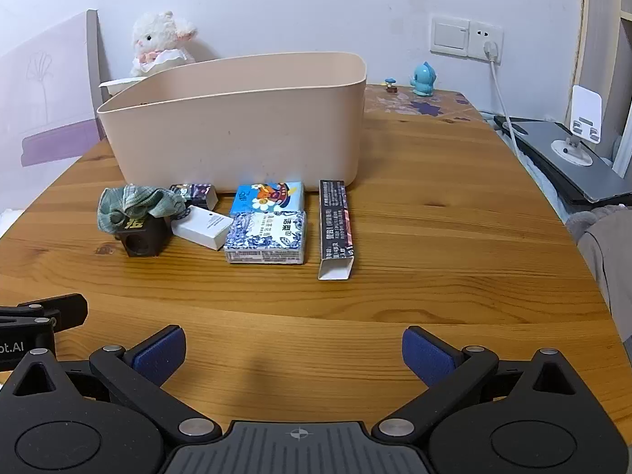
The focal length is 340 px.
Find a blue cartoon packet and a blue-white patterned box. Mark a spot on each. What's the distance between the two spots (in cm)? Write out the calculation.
Blue cartoon packet: at (268, 197), depth ~ 31.5 cm
Blue-white patterned box: at (266, 236), depth ~ 27.3 cm
Offset in the image plane ~ 3.7 cm
Depth offset = 31.5 - 27.3 = 4.2 cm
Total distance = sqrt(offset in the image plane**2 + depth offset**2) = sqrt(3.7**2 + 4.2**2) = 5.6 cm
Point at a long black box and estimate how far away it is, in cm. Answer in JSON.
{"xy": [336, 227], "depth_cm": 27.4}
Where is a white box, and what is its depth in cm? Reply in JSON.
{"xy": [203, 227], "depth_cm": 30.1}
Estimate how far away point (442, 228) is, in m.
0.300
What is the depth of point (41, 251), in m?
0.325
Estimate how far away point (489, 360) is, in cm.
7.9
